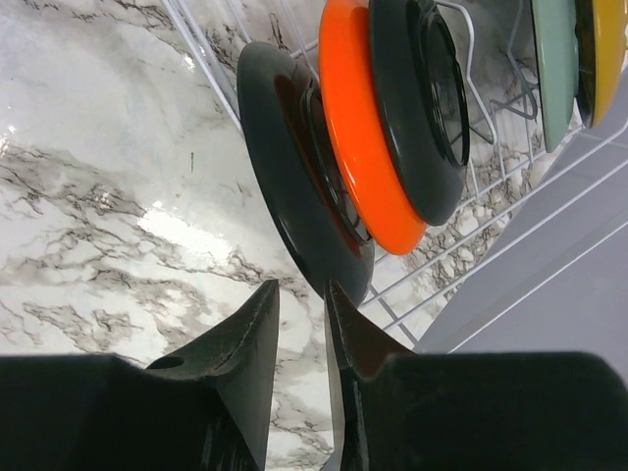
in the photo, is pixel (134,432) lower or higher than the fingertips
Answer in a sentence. In the photo, pixel (134,432) appears lower than the fingertips.
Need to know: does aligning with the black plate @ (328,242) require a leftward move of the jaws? no
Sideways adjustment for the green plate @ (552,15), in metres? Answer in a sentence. Laterally, the green plate @ (552,15) lies away from the gripper tips by 0.120 m to the right.
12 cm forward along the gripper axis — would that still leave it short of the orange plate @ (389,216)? no
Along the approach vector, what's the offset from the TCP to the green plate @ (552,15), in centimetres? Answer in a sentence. Along the tool axis, the green plate @ (552,15) sits beyond the tool tip by 11.8 cm.
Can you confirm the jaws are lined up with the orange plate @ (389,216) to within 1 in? no
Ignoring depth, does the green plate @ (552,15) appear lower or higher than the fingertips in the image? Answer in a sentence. In the image, the green plate @ (552,15) appears higher than the fingertips.
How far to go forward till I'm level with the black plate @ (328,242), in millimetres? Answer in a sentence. Projected onto the approach axis, the distance from the fingertips to the black plate @ (328,242) comes to 27 mm.
